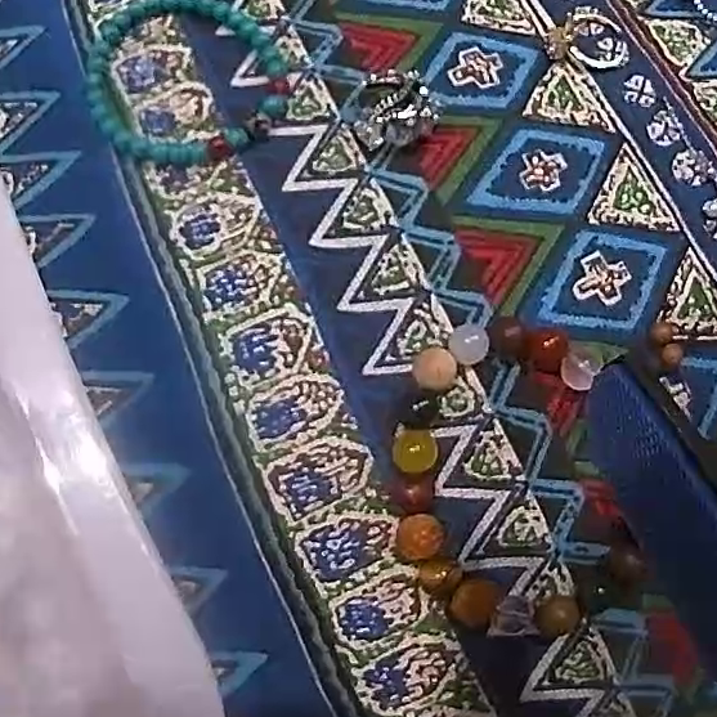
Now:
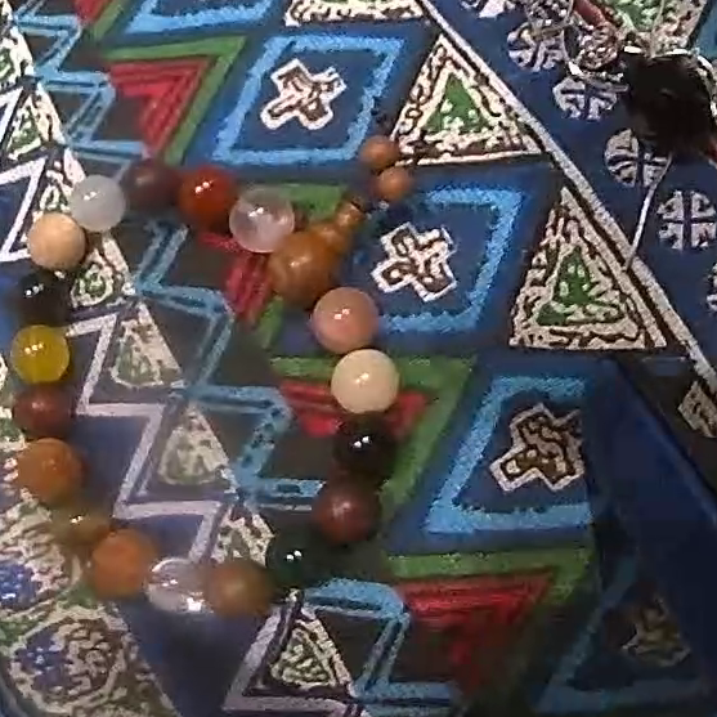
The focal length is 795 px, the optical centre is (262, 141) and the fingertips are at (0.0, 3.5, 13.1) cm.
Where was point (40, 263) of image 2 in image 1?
[425, 384]
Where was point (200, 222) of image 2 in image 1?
[534, 363]
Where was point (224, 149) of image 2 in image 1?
[547, 311]
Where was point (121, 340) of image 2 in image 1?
[478, 445]
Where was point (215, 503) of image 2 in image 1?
[539, 559]
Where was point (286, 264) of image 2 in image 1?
[590, 398]
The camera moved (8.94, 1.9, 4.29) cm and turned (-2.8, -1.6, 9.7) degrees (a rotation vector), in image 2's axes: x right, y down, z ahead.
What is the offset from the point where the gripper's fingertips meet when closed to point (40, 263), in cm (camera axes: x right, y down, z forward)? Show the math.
Match in image 1: (425, 384)
Lens distortion: small
Without the rotation = (425, 384) rotated by (2.8, 1.6, -9.7) degrees = (481, 311)
Parallax in x = 481 - 40 = 441 px
Pixels from centre = 481 - 262 = 219 px
Depth = (focal length · move right - pixels from centre · move ahead) / parallax = (795 · 8.94 - 219 · 4.29) / 441 = (7107.3 - 939.51) / 441 = 6167.79 / 441 = 14.0 cm
Right of the camera ≈ -4.1 cm
Down from the camera ≈ 2.2 cm
From the fingertips = (right, down, depth) - fingertips = (-4.1, 2.2, 14.0) - (0.0, 3.5, 13.1) = (-4.1, -1.3, 0.9) cm
Between the fingers? maybe
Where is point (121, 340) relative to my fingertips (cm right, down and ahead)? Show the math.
Match in image 1: (478, 445)
Lens distortion: significant, but it mostly cancels in the depth
Without the rotation = (478, 445) rotated by (2.8, 1.6, -9.7) degrees = (543, 362)
Parallax in x = 543 - 121 = 422 px
Pixels from centre = 543 - 262 = 281 px
Depth = (focal length · move right - pixels from centre · move ahead) / parallax = (795 · 8.94 - 281 · 4.29) / 422 = (7107.3 - 1205.49) / 422 = 5901.81 / 422 = 14.0 cm
Right of the camera ≈ -2.6 cm
Down from the camera ≈ 3.6 cm
From the fingertips = (right, down, depth) - fingertips = (-2.6, 3.6, 14.0) - (0.0, 3.5, 13.1) = (-2.6, 0.1, 0.9) cm
Between the fingers? maybe
